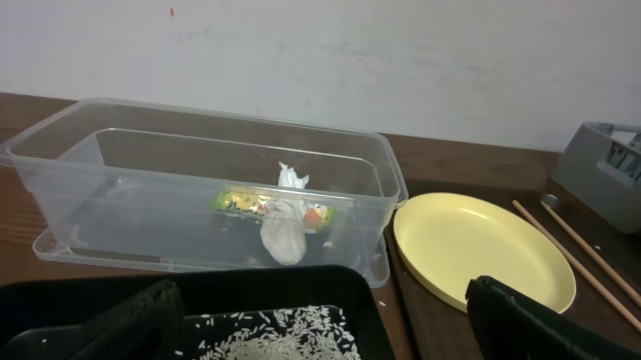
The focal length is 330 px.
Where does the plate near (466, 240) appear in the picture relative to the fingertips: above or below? above
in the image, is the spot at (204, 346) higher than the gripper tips no
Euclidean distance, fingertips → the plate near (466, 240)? 329 millimeters
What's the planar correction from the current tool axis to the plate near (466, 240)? right: 167 millimeters and down: 156 millimeters
